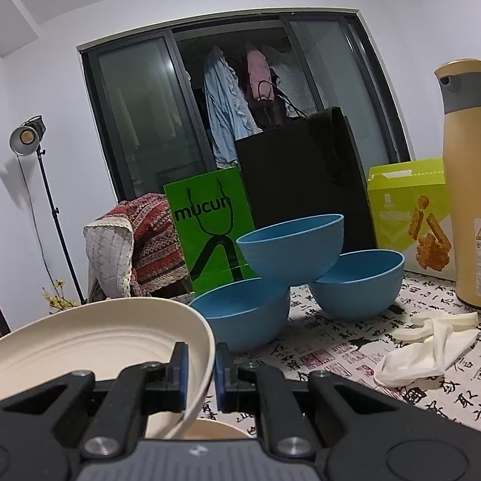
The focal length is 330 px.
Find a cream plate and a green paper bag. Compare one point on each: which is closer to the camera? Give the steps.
Cream plate: at (104, 337), depth ≈ 21.1 cm
Green paper bag: at (209, 206), depth ≈ 72.5 cm
Comparison: 21.1 < 72.5
Answer: cream plate
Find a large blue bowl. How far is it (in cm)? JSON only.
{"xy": [363, 284], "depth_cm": 37.0}
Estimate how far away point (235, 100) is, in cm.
263.4
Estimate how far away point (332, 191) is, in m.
0.625
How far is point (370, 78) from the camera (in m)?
2.186
